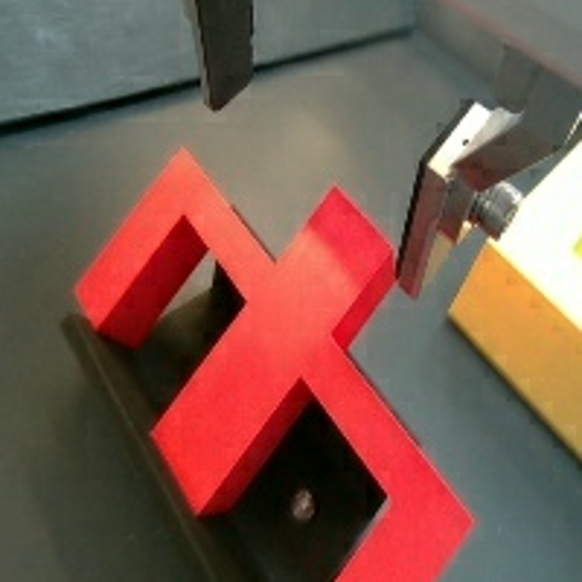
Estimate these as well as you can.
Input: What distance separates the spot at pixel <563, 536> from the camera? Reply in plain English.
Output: Estimated at 9.1 in.
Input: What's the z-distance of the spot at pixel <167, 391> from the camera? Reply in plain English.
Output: 8.2 in or so.
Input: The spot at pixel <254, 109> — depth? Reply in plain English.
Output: Around 14.5 in.
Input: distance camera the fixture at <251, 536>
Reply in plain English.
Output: It's about 7.3 in away.
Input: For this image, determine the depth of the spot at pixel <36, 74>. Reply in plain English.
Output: The depth is 11.0 in.
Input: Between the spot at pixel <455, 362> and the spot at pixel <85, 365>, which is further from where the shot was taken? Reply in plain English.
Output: The spot at pixel <455, 362> sits farther back.
